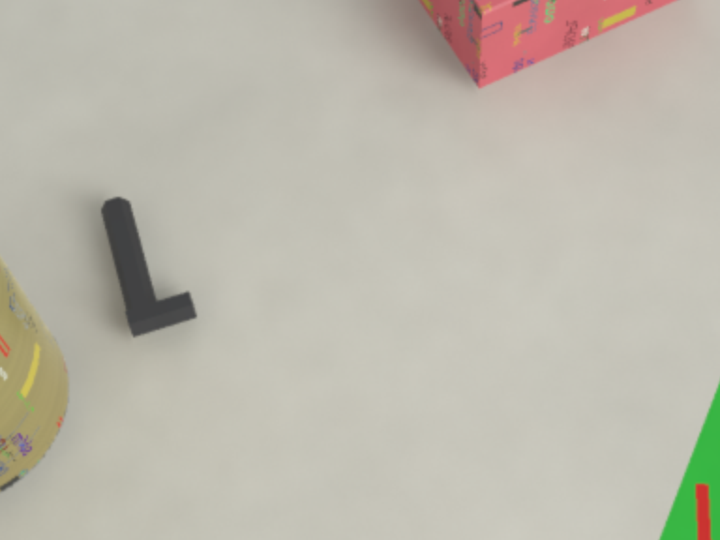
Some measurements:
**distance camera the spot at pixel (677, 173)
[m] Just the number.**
0.389

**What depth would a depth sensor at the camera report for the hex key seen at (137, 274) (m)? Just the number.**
0.373

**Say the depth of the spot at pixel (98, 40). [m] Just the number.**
0.429

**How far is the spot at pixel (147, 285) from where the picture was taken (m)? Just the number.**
0.373

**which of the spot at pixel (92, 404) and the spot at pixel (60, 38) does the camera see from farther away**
spot at pixel (60, 38)

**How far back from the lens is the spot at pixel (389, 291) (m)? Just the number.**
0.375

